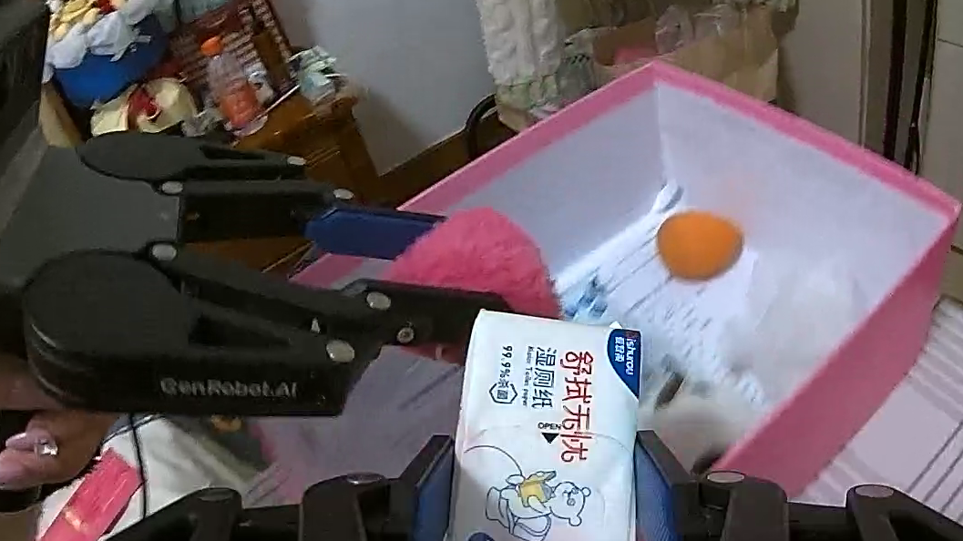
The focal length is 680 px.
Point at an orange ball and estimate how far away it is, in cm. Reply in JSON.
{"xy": [700, 246], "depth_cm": 37.6}
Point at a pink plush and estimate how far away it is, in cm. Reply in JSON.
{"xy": [493, 260], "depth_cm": 21.5}
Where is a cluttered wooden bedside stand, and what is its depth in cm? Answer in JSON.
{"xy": [279, 123], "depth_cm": 99.0}
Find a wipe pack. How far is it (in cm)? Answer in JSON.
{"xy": [543, 469], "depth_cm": 14.4}
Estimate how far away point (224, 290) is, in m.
0.16
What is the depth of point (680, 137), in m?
0.39
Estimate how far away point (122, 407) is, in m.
0.13
